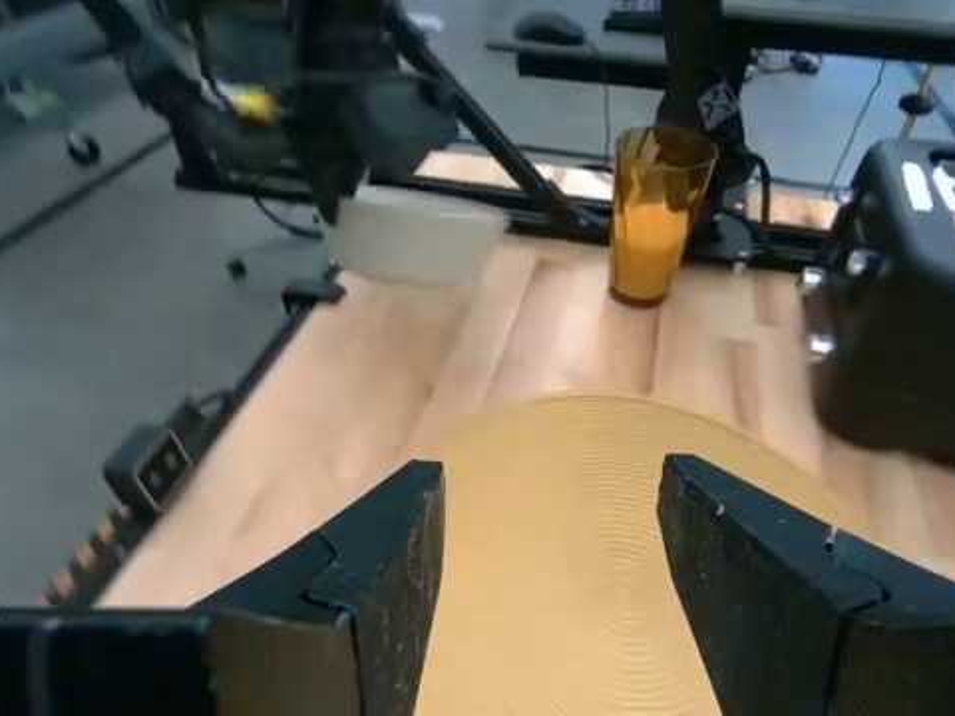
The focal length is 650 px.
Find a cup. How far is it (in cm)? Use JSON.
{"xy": [651, 181], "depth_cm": 56.1}
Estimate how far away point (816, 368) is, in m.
0.557
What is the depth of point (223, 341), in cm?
187.3
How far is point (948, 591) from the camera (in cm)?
6.2
